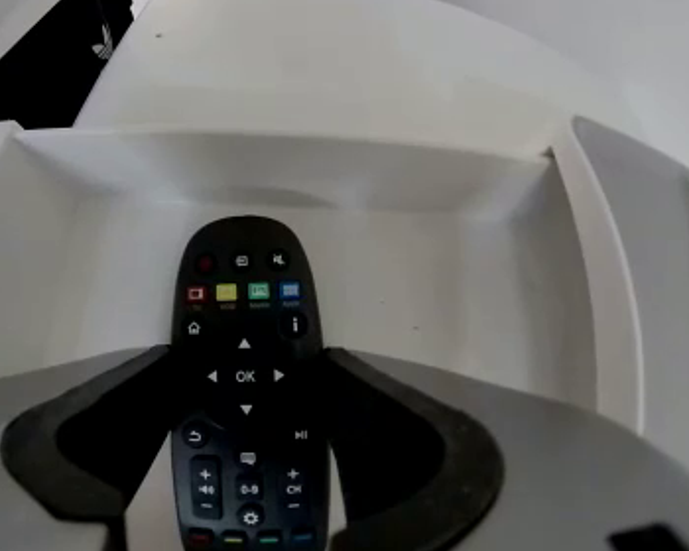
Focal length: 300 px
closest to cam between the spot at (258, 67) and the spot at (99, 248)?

spot at (99, 248)

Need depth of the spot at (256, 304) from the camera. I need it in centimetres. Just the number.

10.1

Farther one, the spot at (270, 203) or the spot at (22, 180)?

spot at (270, 203)

